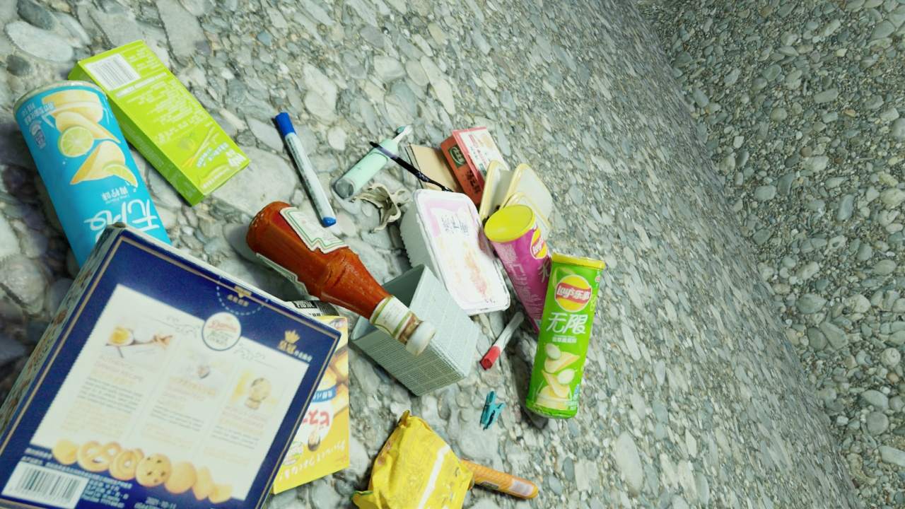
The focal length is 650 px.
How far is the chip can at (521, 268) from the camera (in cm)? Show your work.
Edges: (487, 218), (541, 322)
Physical span parallel to the image plane ≈ 16.8 cm
Apparent span = √((541 - 487)² + (322 - 218)²) = 117 px
Depth = focal length × physical span / apparent span = 650 × 16.8 / 117 = 93.3 cm
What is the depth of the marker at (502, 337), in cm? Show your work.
Edges: (521, 312), (483, 367)
Physical span parallel to the image plane ≈ 9.5 cm
Apparent span = √((521 - 483)² + (367 - 312)²) = 67 px
Depth = focal length × physical span / apparent span = 650 × 9.5 / 67 = 92.2 cm
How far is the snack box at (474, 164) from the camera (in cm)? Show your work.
Edges: (444, 140), (479, 205)
Physical span parallel to the image plane ≈ 11.5 cm
Apparent span = √((479 - 444)² + (205 - 140)²) = 74 px
Depth = focal length × physical span / apparent span = 650 × 11.5 / 74 = 101.0 cm
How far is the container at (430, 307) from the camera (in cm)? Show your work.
Edges: (382, 287), (473, 363)
Physical span parallel to the image plane ≈ 13.2 cm
Apparent span = √((473 - 382)² + (363 - 287)²) = 119 px
Depth = focal length × physical span / apparent span = 650 × 13.2 / 119 = 72.1 cm
